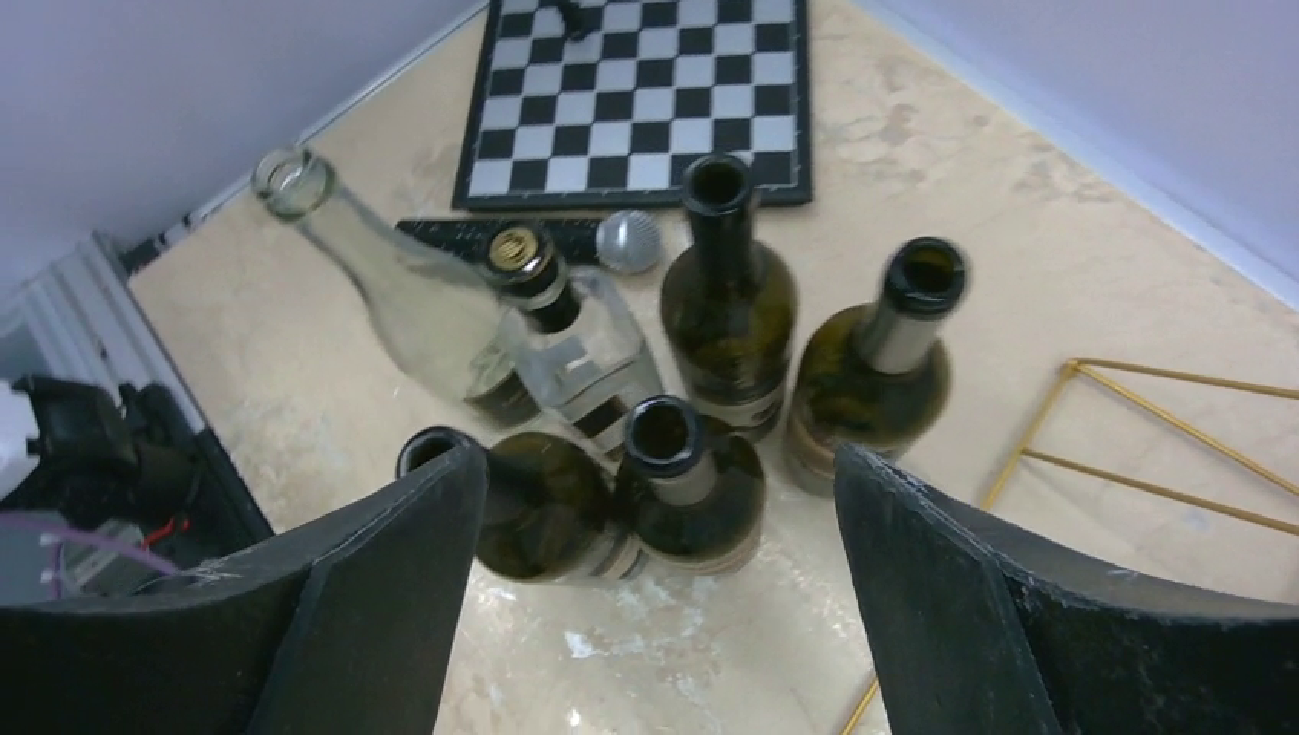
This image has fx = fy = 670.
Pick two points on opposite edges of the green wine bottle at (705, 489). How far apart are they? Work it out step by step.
True size ≈ 7.1 cm
Edges: (619, 473), (765, 500)
Size in pixels = sqrt((765 - 619)^2 + (500 - 473)^2) = 148 px
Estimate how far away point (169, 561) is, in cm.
52.8
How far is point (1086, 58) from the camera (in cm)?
52.5
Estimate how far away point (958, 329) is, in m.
0.519
